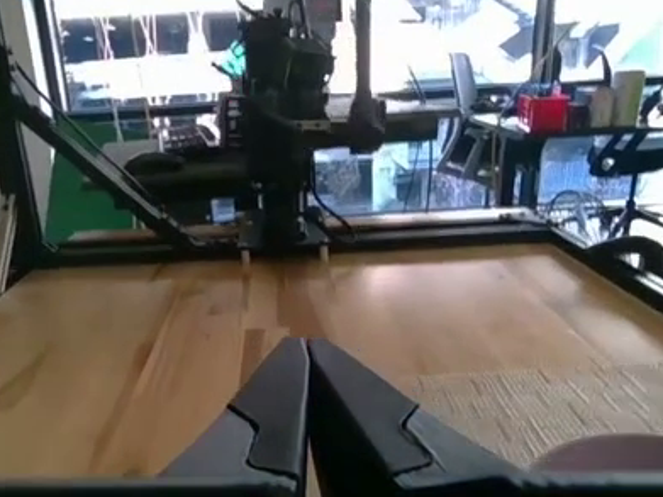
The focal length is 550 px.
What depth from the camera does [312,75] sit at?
59.8 cm

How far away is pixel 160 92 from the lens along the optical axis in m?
3.203

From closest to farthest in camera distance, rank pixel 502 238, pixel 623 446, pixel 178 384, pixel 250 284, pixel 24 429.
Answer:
pixel 623 446, pixel 24 429, pixel 178 384, pixel 250 284, pixel 502 238

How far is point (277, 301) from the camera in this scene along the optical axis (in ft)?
2.048

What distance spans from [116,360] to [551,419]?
36.6 cm

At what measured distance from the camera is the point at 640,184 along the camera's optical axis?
355.1 cm

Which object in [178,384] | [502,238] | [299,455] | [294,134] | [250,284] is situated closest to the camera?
[299,455]

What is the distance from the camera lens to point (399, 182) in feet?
11.387

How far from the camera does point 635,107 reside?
2.648 meters

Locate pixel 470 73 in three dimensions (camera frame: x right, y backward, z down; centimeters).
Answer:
(78.6, -335.1, -100.5)

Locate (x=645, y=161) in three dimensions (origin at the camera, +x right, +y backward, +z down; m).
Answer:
(1.677, -3.240, -0.464)

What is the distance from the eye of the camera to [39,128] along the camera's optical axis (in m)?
0.673

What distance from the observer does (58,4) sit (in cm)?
301.1

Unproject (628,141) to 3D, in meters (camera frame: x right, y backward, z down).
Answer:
(1.562, -3.182, -0.565)

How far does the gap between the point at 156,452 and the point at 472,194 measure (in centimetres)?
324.1

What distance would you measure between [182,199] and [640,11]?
334.2 centimetres

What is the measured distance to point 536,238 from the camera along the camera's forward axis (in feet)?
2.686

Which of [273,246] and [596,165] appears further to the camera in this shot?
[596,165]

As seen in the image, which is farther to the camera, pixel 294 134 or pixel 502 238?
pixel 502 238

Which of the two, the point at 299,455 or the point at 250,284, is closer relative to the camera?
the point at 299,455

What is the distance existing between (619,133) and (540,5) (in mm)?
1116

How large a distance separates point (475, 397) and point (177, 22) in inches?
125.28
